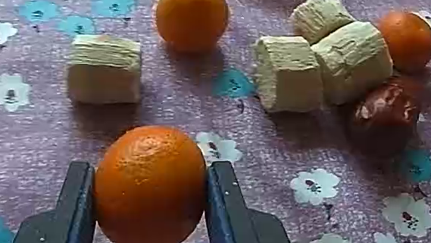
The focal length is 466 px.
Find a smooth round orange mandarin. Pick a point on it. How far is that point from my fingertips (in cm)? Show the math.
Where the fingertips would meet: at (151, 174), depth ≈ 13.1 cm
Smooth round orange mandarin: at (149, 187), depth ≈ 10.7 cm
Forward = object depth − fingertip depth = 10.7 − 13.1 = -2.4 cm
Right of the fingertips ≈ 0.0 cm
Down from the fingertips ≈ -0.3 cm
Distance = √(forward² + right² + down²) = √((-2.4)² + 0.0² + (-0.3)²) = 2.4 cm
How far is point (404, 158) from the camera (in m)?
0.19
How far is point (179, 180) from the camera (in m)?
0.11
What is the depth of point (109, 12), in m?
0.25
